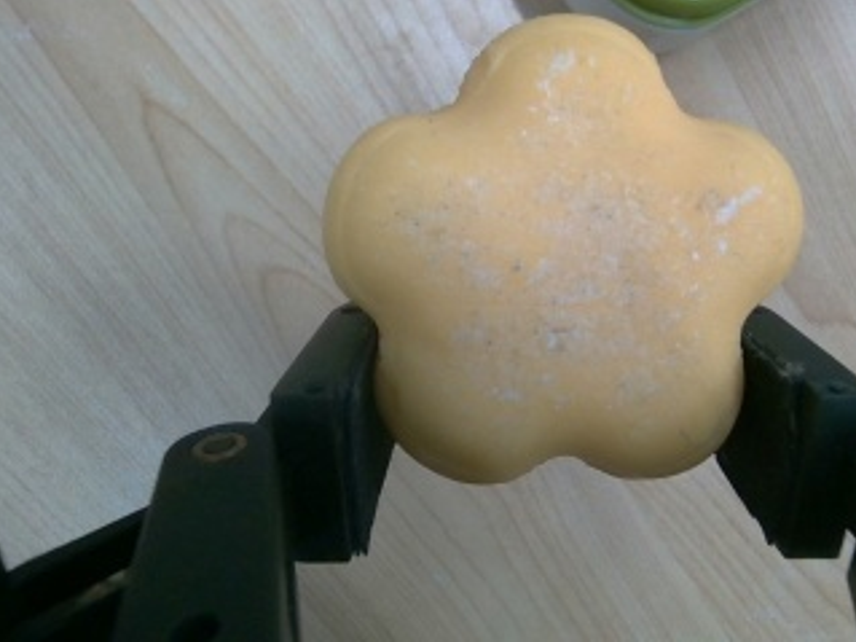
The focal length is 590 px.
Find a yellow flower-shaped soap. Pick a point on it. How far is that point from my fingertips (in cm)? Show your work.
Where the fingertips would meet: at (560, 353), depth ≈ 11.2 cm
Yellow flower-shaped soap: at (564, 221), depth ≈ 7.0 cm
Forward = object depth - fingertip depth = 7.0 - 11.2 = -4.2 cm
Right of the fingertips ≈ -0.3 cm
Down from the fingertips ≈ -1.8 cm
Distance = √(forward² + right² + down²) = √((-4.2)² + (-0.3)² + (-1.8)²) = 4.6 cm
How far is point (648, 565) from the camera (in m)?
0.172
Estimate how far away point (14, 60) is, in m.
0.129
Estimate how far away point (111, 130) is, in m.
0.134
